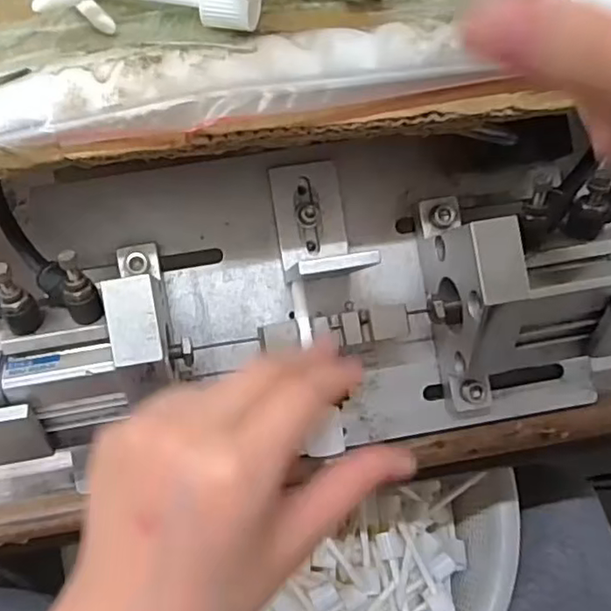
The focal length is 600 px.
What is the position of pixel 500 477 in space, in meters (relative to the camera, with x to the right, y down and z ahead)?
(0.158, 0.142, 0.509)

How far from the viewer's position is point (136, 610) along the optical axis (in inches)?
7.11

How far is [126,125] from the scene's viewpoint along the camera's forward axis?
0.218 m

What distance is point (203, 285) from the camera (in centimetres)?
30.8

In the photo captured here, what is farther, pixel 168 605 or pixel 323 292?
pixel 323 292

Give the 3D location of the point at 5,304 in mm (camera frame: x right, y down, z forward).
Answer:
(-121, 0, 230)

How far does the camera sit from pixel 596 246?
27.2 centimetres

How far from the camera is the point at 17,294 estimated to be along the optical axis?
0.231 metres

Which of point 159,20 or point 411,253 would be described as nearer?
point 159,20

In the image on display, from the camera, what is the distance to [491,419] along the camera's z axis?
32.8cm

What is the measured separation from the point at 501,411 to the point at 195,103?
22.4cm

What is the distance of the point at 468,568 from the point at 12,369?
421 millimetres

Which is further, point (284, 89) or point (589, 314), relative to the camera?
point (589, 314)

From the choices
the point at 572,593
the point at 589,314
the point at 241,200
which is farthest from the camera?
the point at 572,593

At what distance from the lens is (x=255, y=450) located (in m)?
0.183

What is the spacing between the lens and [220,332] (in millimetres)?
309

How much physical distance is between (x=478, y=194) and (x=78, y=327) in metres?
0.220

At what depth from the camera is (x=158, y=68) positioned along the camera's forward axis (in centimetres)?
22.2

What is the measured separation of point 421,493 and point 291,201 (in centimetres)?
33.5

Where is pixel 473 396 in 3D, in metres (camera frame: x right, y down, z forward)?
(0.083, 0.046, 0.310)

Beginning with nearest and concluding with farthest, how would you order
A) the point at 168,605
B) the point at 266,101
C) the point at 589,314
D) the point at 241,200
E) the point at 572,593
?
the point at 168,605 → the point at 266,101 → the point at 589,314 → the point at 241,200 → the point at 572,593

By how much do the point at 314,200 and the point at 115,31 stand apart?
0.408ft
